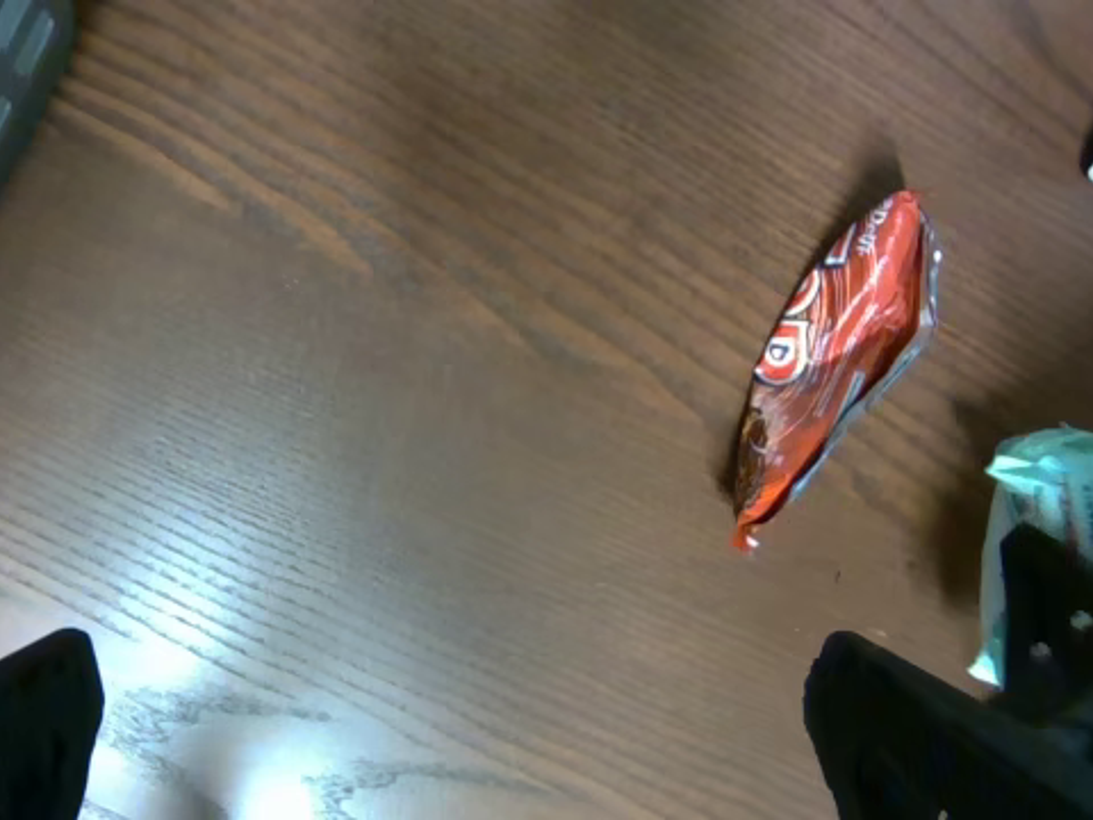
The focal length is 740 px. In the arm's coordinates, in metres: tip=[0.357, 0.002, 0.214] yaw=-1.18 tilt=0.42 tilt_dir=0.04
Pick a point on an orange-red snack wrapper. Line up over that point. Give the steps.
Orange-red snack wrapper: pixel (852, 329)
Where the gripper would land: (369, 456)
Offset right in the picture ≈ 0.204 m
Offset up in the picture ≈ 0.057 m
Picture right, in the arm's axes = (cos(yaw), sin(yaw)) = (cos(-1.18), sin(-1.18)) = (0.381, -0.925)
Picture up, in the arm's axes = (-sin(yaw), cos(yaw)) = (0.925, 0.381)
Move = offset right × picture right + offset up × picture up = 0.204 × (0.381, -0.925) + 0.057 × (0.925, 0.381) = (0.130, -0.167) m
Goal = tip + move = (0.357, 0.002) + (0.130, -0.167) = (0.487, -0.165) m
Distance to move = √(0.130² + (-0.167)²) = 0.212 m
Lined up already (within 0.02 m)? 0.212 ≥ 0.02, so no
